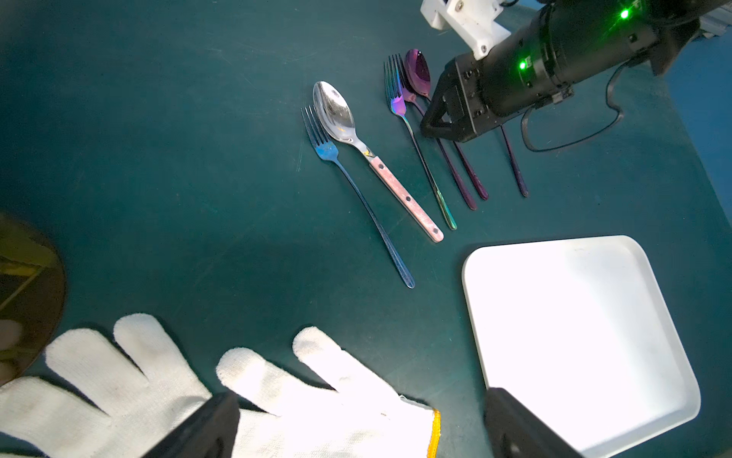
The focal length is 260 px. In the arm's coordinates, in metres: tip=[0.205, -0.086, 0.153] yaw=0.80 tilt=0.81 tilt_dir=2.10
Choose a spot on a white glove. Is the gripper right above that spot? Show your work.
White glove: pixel (158, 381)
Spot straight below the gripper: (318, 354)
Gap right in the image: about -0.118 m
Gap up in the image: about -0.014 m
Image right, in the arm's axes = (cos(yaw), sin(yaw)) = (cos(0.80), sin(0.80)) = (0.697, 0.717)
Image up, in the arm's axes = (-sin(yaw), cos(yaw)) = (-0.717, 0.697)
Move = gap right * image right + gap up * image up = -0.118 * (0.697, 0.717) + (-0.014) * (-0.717, 0.697) = (-0.072, -0.094) m
New position = tip + move = (0.205, -0.086) + (-0.072, -0.094) = (0.133, -0.180) m
Length of the move = sqrt((-0.072)^2 + (-0.094)^2) = 0.118 m
Lined up (within 0.02 m)? 0.118 >= 0.02, so no
